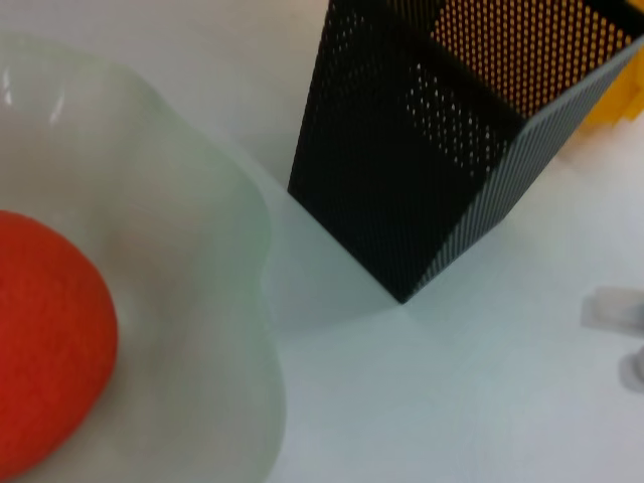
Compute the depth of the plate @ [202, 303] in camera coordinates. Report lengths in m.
Roughly 0.195 m.

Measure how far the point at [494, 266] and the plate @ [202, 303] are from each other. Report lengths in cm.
About 13.4 cm, straight-line.

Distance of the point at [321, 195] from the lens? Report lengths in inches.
9.6 in or so.

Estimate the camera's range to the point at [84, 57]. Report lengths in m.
It's roughly 0.212 m from the lens.

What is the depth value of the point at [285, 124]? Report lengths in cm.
28.4 cm from the camera.

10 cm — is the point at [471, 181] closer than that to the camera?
No.

